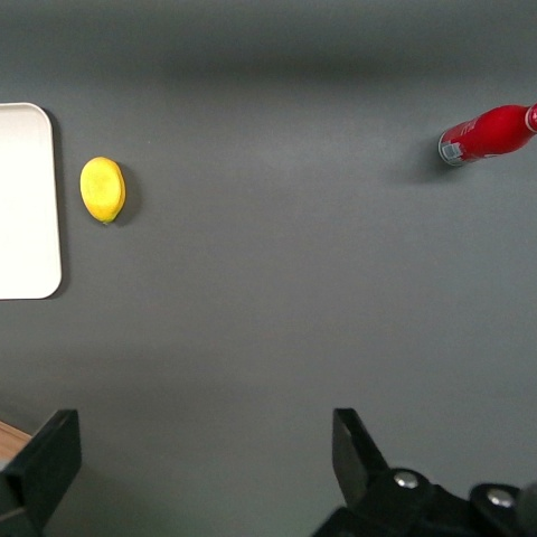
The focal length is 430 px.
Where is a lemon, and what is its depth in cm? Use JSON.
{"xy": [101, 179], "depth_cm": 55.7}
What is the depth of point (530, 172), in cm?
58.0
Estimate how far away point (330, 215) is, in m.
0.593
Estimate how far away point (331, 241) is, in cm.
59.7
